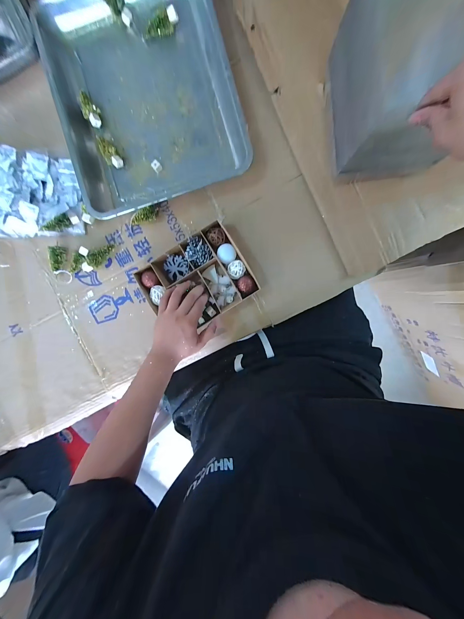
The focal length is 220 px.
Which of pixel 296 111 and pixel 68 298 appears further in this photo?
pixel 68 298

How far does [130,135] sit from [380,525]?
694 millimetres

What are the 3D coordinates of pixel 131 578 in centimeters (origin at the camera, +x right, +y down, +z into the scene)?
(-8.7, 23.4, 19.1)

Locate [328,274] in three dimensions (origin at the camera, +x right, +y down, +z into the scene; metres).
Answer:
(0.206, -0.075, 0.465)

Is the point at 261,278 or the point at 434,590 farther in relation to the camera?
the point at 261,278

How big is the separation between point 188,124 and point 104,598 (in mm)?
686

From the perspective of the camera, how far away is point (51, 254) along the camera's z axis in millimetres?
465

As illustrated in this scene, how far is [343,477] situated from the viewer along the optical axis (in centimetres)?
19.3

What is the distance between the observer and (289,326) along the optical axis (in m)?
0.493

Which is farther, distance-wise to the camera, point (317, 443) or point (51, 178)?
point (51, 178)

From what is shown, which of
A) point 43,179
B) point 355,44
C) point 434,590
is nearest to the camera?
point 434,590

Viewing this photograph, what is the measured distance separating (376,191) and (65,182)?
25.01 inches

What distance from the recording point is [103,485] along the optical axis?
30.5 cm

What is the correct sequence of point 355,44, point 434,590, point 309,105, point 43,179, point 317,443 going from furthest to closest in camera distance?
point 43,179, point 309,105, point 355,44, point 317,443, point 434,590

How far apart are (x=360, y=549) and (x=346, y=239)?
0.447m

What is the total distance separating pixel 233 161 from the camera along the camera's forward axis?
0.450 meters

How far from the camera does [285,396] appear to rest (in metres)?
0.318

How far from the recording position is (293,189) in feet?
1.476

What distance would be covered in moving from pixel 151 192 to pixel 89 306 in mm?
288

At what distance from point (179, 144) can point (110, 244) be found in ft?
0.841

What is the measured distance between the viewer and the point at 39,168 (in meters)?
0.461

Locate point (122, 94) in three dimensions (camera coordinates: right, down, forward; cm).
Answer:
(-23.4, -45.8, 46.8)

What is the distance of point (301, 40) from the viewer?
410mm
